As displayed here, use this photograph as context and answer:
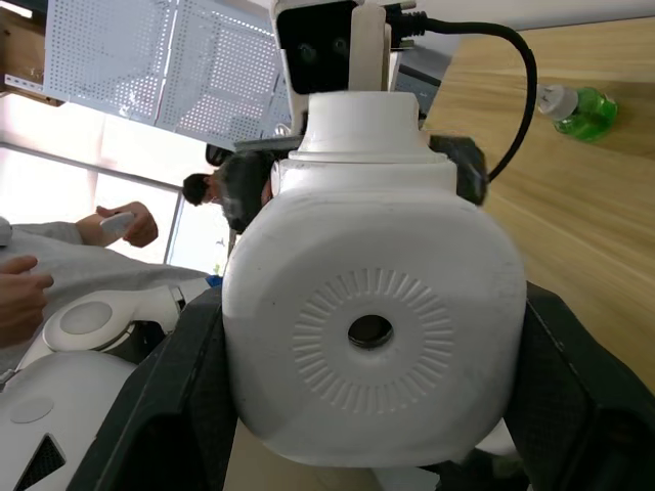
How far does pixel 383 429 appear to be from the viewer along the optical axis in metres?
0.08

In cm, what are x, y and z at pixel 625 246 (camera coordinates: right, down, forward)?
(25.2, -0.3, 33.4)

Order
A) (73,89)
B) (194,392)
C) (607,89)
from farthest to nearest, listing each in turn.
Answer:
(73,89), (607,89), (194,392)

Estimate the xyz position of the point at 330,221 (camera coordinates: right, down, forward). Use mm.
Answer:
(0, -5, 68)

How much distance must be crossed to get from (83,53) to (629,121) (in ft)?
4.53

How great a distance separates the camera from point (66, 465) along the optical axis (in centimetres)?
16.3

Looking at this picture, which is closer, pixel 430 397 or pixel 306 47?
pixel 430 397

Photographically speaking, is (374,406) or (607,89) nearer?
(374,406)

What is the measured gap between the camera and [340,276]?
0.229ft

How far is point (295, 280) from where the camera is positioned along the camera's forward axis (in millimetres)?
70

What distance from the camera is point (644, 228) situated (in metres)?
0.32

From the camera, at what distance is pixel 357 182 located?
0.07 metres

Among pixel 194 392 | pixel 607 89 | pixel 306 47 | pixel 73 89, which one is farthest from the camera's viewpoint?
pixel 73 89

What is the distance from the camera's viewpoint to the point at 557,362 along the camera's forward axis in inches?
2.52

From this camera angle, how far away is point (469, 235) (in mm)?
69

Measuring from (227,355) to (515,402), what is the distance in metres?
0.06

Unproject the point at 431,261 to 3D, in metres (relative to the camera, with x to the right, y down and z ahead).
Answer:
(0.018, 0.002, 0.069)

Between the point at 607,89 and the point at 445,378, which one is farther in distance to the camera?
the point at 607,89

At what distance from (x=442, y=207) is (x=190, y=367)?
0.05 m

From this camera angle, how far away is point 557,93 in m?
0.34

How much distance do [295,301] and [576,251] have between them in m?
0.39

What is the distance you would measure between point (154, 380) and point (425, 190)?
55mm

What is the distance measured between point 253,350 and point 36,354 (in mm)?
268
